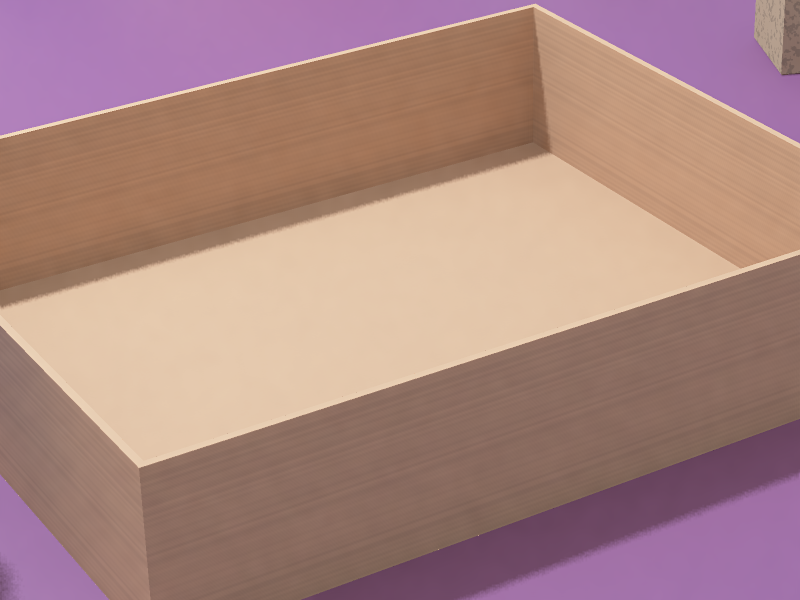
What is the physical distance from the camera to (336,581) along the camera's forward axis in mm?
732

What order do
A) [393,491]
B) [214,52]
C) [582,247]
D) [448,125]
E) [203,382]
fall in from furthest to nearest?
[214,52], [448,125], [582,247], [203,382], [393,491]

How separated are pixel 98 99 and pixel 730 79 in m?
0.287

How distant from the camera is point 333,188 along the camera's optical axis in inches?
38.21

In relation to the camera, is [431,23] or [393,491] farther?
[431,23]

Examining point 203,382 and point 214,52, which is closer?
point 203,382

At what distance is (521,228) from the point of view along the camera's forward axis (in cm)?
94.3

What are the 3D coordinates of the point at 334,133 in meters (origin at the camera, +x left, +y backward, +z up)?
(0.026, -0.960, 0.067)

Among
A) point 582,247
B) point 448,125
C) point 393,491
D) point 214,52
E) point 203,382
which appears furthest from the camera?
point 214,52

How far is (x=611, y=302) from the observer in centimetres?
88.7

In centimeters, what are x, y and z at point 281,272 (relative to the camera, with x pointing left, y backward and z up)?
(4.6, -91.5, 1.1)

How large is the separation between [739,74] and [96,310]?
0.348m

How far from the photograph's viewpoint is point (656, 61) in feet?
3.611

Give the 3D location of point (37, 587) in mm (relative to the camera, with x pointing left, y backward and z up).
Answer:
(112, -737, -89)

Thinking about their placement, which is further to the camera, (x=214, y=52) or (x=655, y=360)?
(x=214, y=52)

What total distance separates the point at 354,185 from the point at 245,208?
5.0 cm

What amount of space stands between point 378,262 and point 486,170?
94 millimetres

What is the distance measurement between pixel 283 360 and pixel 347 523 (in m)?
0.139

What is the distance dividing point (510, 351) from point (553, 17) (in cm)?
27.9

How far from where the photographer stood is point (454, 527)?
75.0cm

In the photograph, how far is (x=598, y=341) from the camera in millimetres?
751

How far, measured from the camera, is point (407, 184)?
0.982 meters

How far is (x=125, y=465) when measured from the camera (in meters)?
0.685
